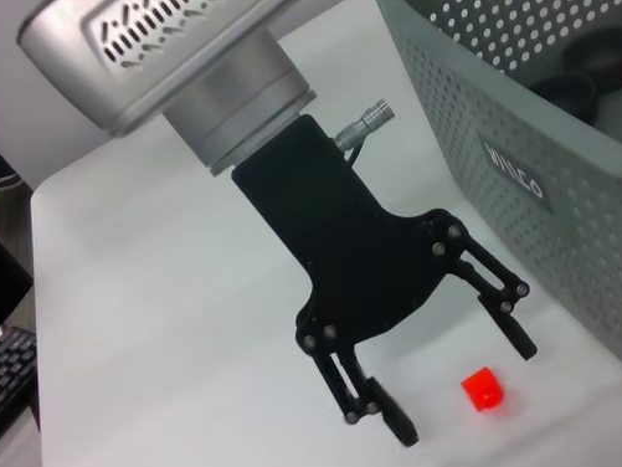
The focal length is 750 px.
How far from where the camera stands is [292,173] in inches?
10.82

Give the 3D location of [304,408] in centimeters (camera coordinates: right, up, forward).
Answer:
(-0.3, -9.6, 41.2)

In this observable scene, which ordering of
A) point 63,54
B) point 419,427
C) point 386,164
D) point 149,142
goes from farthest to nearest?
point 149,142
point 386,164
point 419,427
point 63,54

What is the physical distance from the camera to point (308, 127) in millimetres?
269

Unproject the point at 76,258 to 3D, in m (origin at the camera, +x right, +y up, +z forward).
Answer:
(-0.192, -0.021, 0.631)

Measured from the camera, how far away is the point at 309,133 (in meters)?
0.27

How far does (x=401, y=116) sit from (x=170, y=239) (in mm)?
202

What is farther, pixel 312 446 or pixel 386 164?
pixel 386 164

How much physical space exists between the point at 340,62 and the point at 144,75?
46.6 cm

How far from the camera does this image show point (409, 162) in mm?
526

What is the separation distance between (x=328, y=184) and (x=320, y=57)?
0.44 meters

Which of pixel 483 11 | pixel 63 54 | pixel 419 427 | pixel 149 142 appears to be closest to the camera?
pixel 63 54

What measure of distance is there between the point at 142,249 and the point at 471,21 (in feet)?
1.00

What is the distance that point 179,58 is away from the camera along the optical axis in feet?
0.73

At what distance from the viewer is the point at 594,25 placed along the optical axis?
0.49 m

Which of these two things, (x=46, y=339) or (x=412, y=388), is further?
(x=46, y=339)

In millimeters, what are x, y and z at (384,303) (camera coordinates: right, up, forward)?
(29, -28, 295)

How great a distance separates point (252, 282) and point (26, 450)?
43.3 centimetres

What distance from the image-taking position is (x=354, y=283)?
0.958ft

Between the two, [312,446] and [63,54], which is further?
[312,446]

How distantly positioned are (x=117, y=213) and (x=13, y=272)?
0.25 m

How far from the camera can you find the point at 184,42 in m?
0.22

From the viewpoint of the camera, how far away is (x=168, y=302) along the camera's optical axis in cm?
53.5
